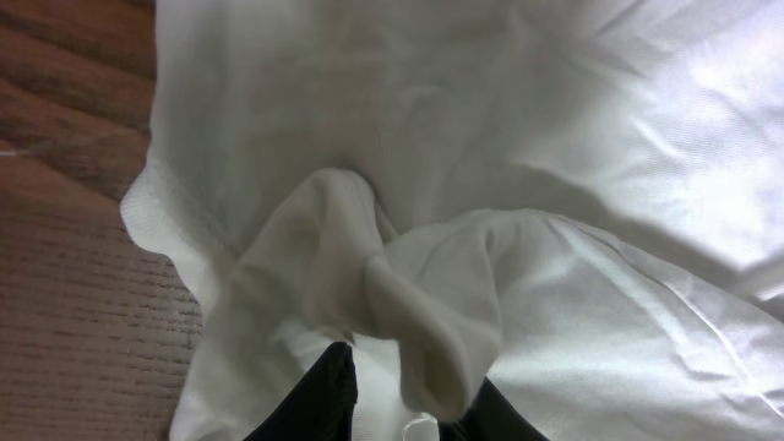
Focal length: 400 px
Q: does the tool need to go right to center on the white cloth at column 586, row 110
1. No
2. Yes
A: 2
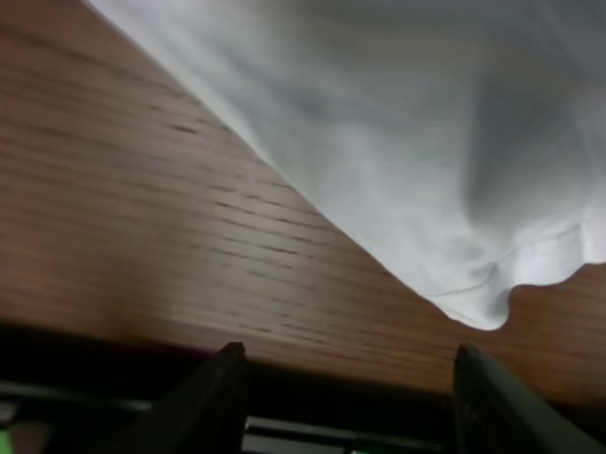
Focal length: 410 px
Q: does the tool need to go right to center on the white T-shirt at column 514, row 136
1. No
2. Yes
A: 2
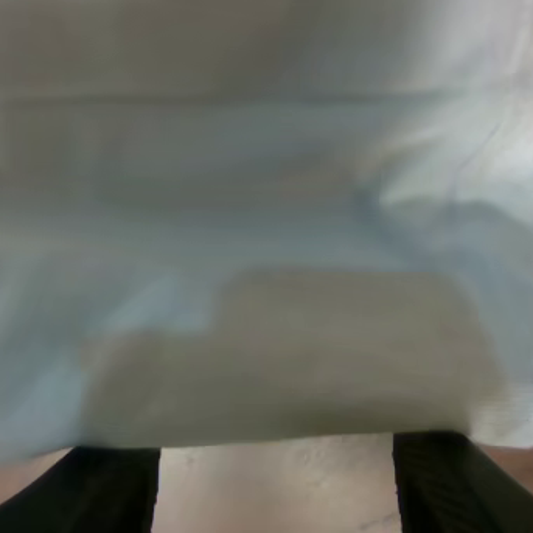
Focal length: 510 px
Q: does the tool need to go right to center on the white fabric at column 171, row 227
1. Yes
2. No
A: 2
